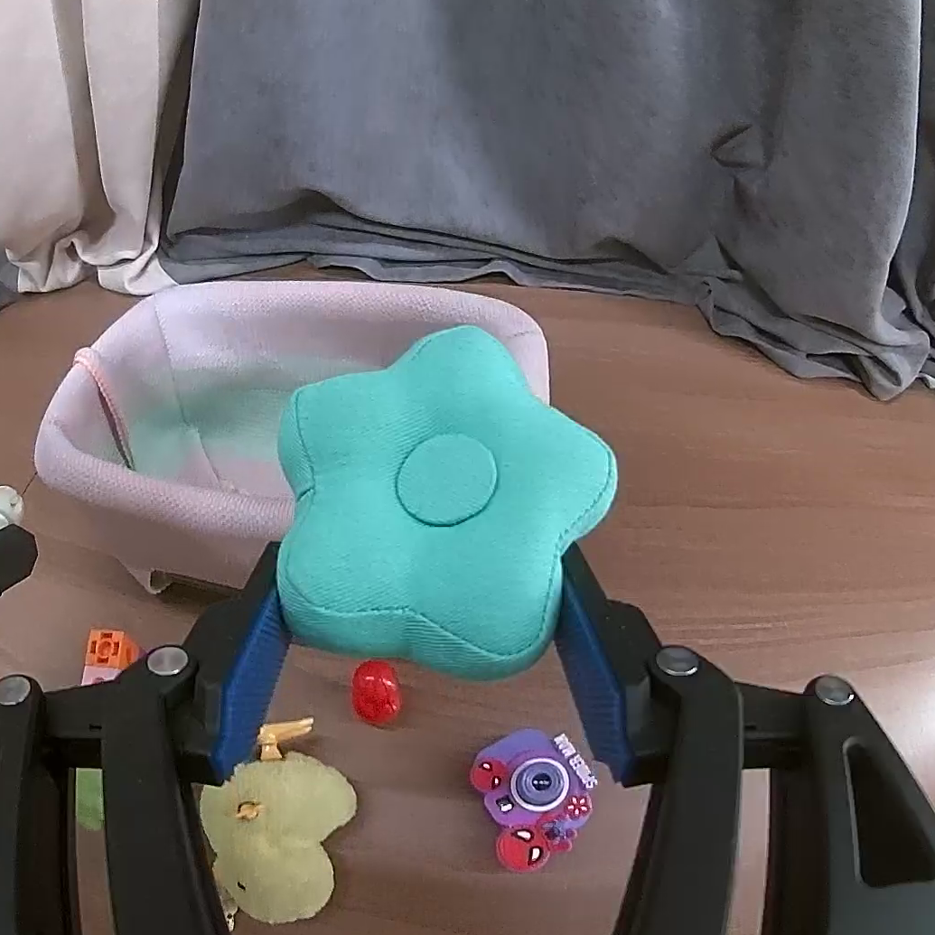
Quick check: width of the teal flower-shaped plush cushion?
2.6 inches

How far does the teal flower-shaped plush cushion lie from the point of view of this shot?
4.3 inches

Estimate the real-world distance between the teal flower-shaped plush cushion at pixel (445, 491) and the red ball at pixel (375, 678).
5.9 inches

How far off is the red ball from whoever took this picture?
8.6 inches

